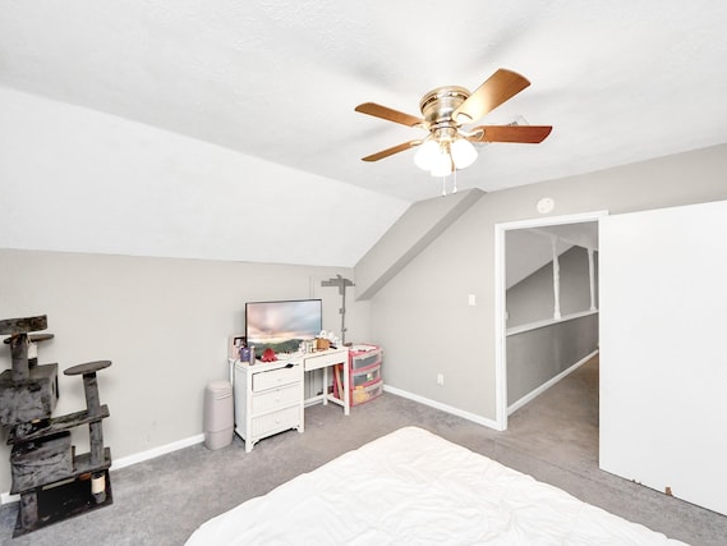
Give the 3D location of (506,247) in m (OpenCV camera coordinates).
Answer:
(1.56, -0.28, 3.54)

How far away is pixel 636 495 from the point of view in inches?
87.8

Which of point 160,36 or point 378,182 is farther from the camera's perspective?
point 378,182

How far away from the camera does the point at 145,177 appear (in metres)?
2.26

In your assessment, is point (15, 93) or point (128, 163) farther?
point (128, 163)

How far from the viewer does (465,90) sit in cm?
144

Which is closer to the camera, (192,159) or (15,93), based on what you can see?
(15,93)

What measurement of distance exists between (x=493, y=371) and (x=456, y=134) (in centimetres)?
257

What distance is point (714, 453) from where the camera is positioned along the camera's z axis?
205 cm

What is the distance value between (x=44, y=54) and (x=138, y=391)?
7.90 ft

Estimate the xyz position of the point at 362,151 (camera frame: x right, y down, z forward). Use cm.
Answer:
(0, -84, 230)

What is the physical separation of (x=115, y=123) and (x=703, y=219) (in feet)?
11.9

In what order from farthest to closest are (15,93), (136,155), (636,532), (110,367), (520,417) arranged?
1. (520,417)
2. (110,367)
3. (136,155)
4. (15,93)
5. (636,532)

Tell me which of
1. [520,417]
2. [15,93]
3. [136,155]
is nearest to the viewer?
[15,93]

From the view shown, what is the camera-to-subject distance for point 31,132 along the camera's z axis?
183 centimetres

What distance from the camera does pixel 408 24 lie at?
3.79 ft

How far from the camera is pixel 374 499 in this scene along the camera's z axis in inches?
55.0

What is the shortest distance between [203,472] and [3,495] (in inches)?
46.8

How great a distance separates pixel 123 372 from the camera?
2733 mm

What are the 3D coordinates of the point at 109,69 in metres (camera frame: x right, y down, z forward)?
(-1.07, -0.86, 1.45)

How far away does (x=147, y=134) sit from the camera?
2017 millimetres

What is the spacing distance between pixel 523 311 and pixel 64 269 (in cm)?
467

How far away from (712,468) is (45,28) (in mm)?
4074
